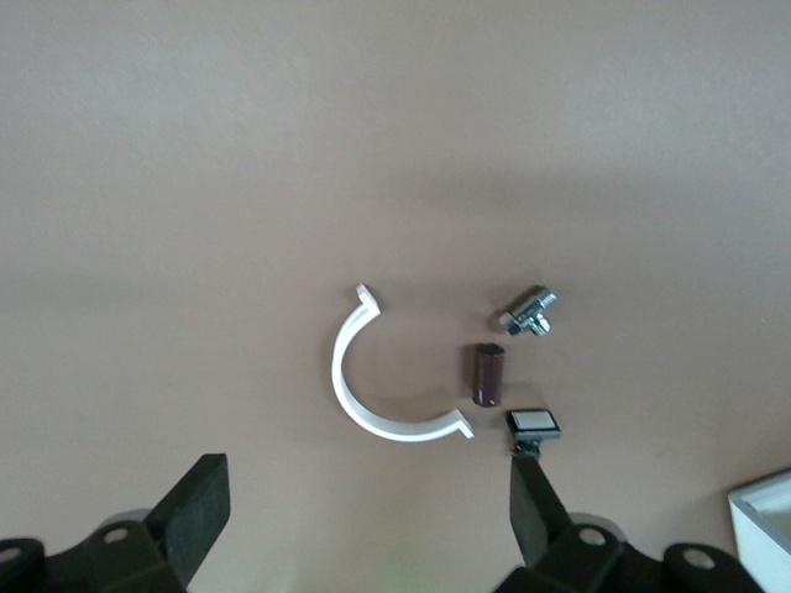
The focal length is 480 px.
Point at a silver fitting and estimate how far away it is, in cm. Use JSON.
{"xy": [525, 315], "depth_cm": 47.0}
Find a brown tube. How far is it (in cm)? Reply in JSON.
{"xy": [490, 355], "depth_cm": 47.4}
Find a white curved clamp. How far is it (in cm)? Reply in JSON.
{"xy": [449, 423], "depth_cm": 50.7}
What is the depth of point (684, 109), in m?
0.436
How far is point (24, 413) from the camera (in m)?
0.484
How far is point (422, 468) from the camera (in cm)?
54.4
